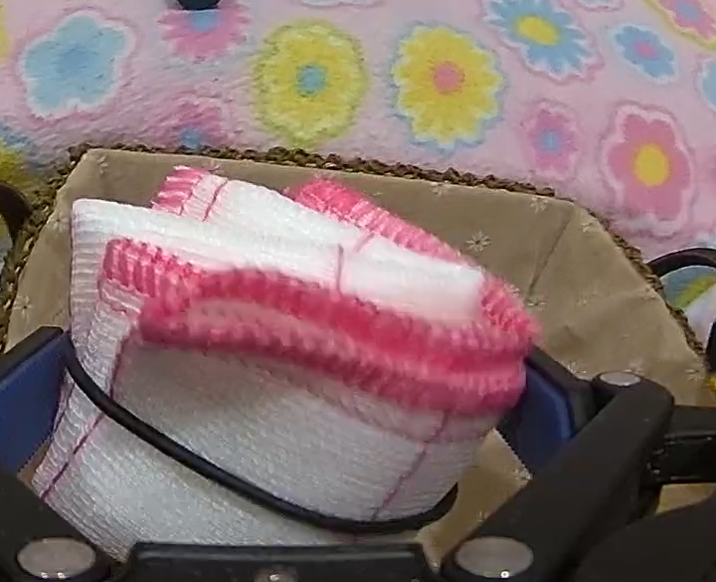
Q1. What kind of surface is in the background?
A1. A pink, flower-patterned fabric

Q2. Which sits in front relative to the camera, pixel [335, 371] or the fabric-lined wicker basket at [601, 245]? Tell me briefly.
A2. Pixel [335, 371].

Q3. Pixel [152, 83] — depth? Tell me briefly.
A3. Close to 11.2 inches.

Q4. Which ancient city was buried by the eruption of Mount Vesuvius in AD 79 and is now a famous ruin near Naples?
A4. The city was Pompeii.

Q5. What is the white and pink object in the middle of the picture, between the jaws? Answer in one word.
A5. Cloth

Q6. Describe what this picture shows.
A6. A gripper with dark jaws holds a folded white cloth with pink edging over a basket lined with beige fabric, with flowery pink fabric behind it.

